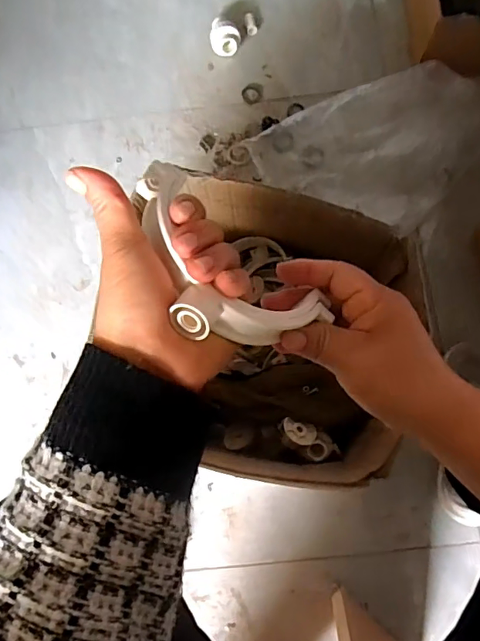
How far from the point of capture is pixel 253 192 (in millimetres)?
592

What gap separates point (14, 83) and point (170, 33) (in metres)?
0.332

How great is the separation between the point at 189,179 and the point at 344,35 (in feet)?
1.926

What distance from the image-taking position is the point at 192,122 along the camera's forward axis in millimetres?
922

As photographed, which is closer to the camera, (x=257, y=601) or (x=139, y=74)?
(x=257, y=601)

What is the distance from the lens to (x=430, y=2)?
2.742 feet

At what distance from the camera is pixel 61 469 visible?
22.7 centimetres

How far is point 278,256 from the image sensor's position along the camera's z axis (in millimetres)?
716

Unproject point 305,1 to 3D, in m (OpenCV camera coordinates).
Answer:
(0.133, -0.652, 0.973)

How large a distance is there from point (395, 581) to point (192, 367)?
2.121ft

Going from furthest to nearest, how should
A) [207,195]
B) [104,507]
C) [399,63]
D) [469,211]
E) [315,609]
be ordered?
[399,63]
[469,211]
[315,609]
[207,195]
[104,507]

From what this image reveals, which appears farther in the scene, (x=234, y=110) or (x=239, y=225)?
(x=234, y=110)

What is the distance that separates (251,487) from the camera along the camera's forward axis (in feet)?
2.464

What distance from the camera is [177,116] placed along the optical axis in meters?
0.924

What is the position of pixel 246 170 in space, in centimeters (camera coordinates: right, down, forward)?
(1.2, -28.1, 89.0)

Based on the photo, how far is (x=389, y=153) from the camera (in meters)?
0.835

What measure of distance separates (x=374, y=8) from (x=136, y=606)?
1089 mm

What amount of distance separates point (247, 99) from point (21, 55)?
48.2 centimetres

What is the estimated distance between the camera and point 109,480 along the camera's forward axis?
22.9 cm

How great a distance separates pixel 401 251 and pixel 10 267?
681mm

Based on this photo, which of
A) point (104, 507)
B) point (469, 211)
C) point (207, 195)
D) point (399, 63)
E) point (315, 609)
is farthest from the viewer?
point (399, 63)

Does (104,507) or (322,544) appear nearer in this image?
(104,507)

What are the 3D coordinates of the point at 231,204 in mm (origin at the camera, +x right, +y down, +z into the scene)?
(-11, -154, 630)
